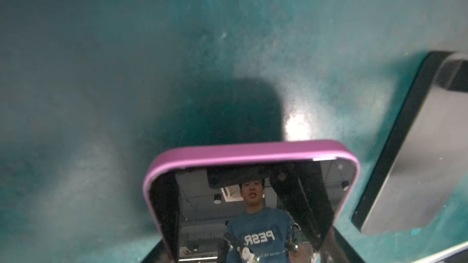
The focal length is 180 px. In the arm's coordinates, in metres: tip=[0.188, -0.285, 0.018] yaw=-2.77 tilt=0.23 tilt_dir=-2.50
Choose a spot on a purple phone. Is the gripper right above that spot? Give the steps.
Purple phone: pixel (245, 205)
Going straight down, the gripper lands at: (247, 233)
Error right in the image ≈ -0.004 m
Error up in the image ≈ 0.033 m
Image right, in the arm's axes = (cos(yaw), sin(yaw)) = (cos(-2.77), sin(-2.77)) = (-0.932, -0.363)
Image up, in the arm's axes = (-sin(yaw), cos(yaw)) = (0.363, -0.932)
Move = error right × image right + error up × image up = -0.004 × (-0.932, -0.363) + 0.033 × (0.363, -0.932) = (0.016, -0.029) m
Target = tip + move = (0.188, -0.285) + (0.016, -0.029) = (0.204, -0.314) m
Distance to move = √(0.016² + (-0.029)²) = 0.033 m
Lined up (within 0.02 m)? 0.033 ≥ 0.02, so no
